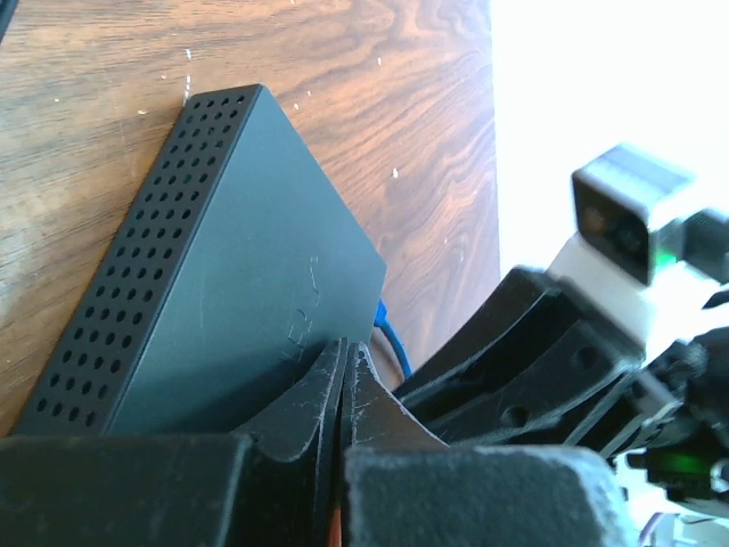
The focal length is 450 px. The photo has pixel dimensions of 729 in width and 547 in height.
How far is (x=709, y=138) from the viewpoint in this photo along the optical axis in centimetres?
53.9

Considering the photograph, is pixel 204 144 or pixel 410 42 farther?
pixel 410 42

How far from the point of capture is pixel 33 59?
0.09 metres

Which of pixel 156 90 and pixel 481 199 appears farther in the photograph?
pixel 481 199

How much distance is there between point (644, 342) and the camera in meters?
0.16

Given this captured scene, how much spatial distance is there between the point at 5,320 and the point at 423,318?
0.27 metres

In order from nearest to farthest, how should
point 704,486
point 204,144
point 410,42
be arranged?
point 204,144 < point 704,486 < point 410,42

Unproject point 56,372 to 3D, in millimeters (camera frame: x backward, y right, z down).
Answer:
(-88, -63, 19)

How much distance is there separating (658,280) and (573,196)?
4.5 cm

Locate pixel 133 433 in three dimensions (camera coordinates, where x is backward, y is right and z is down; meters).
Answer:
(-0.082, -0.044, 0.029)

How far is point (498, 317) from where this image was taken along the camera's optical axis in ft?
0.61

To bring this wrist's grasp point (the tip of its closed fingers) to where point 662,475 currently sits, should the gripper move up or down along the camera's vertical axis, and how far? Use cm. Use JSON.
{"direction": "down", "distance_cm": 8.4}

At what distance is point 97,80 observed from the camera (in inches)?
3.87

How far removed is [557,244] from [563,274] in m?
0.51

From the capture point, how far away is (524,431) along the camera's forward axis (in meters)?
0.16

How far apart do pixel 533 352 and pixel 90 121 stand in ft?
0.56

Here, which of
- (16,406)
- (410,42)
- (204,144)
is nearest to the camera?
(16,406)

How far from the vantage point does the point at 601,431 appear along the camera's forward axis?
17.3 centimetres

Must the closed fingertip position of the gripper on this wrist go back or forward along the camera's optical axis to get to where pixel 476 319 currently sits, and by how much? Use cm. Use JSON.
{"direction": "forward", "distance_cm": 4.5}

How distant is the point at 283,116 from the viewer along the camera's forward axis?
0.12 metres

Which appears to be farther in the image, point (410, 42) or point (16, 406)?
point (410, 42)

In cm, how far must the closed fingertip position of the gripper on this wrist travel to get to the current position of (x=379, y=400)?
5.3

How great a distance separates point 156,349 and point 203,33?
0.09m

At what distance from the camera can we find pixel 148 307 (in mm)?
88

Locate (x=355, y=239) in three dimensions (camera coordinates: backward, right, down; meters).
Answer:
(-0.162, -0.006, -0.014)

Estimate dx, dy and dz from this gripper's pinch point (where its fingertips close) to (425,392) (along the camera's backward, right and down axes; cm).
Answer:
(-3.4, 3.0, 2.3)

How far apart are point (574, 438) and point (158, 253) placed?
15.7 centimetres
